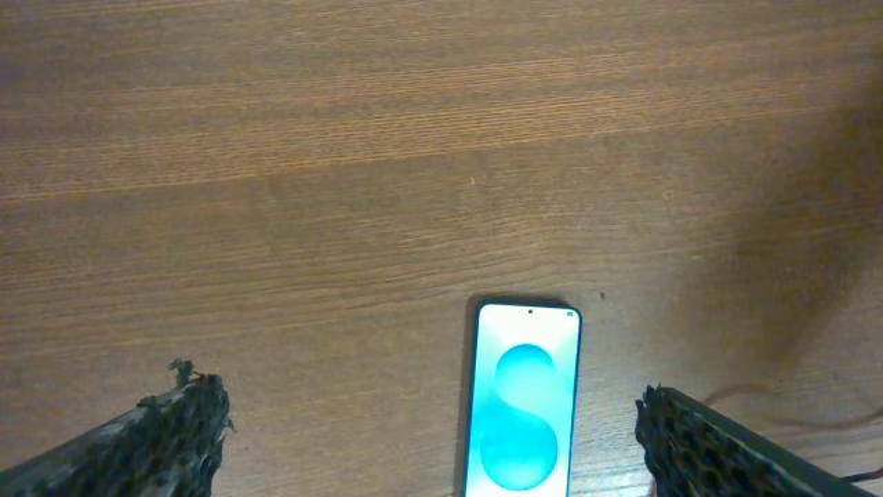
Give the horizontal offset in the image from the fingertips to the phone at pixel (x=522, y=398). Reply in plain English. Measured left/right from the fingertips, the phone at pixel (x=522, y=398) sits 6 cm to the right.
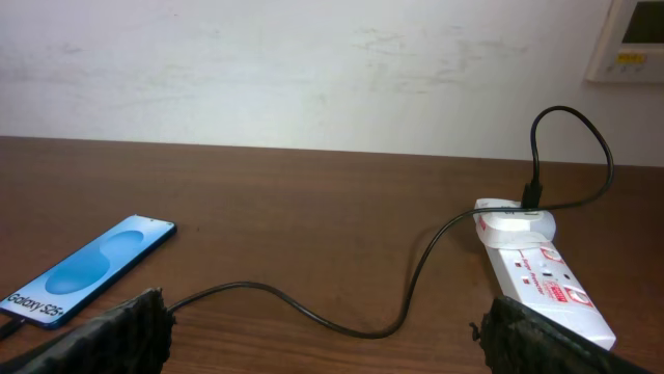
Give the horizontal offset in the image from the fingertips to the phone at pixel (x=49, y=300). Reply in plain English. Measured left/right from the fingertips, the phone at pixel (x=49, y=300) sits 26 cm to the left.
